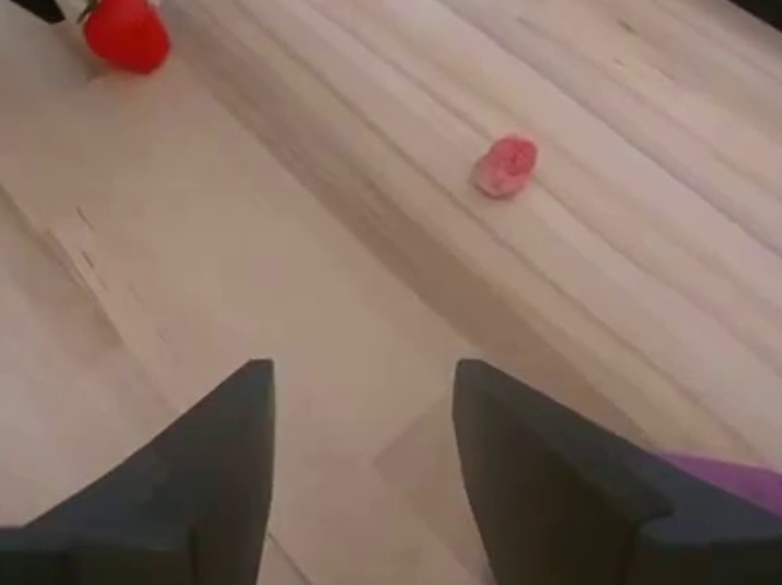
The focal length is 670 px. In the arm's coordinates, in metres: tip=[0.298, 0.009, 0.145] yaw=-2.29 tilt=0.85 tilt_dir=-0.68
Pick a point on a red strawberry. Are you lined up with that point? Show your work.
Red strawberry: at (126, 37)
Going straight down, the gripper lands at: (354, 515)
Offset right in the picture ≈ -0.112 m
Offset up in the picture ≈ 0.229 m
Picture right, in the arm's axes = (cos(yaw), sin(yaw)) = (cos(-2.29), sin(-2.29)) = (-0.659, -0.752)
Picture up, in the arm's axes = (-sin(yaw), cos(yaw)) = (0.752, -0.659)
Move = offset right * picture right + offset up * picture up = -0.112 * (-0.659, -0.752) + 0.229 * (0.752, -0.659) = (0.246, -0.067) m
Target = tip + move = (0.298, 0.009) + (0.246, -0.067) = (0.544, -0.058) m
Distance to move = sqrt(0.246^2 + (-0.067)^2) = 0.255 m
Lined up (within 0.02 m)? 0.255 >= 0.02, so no
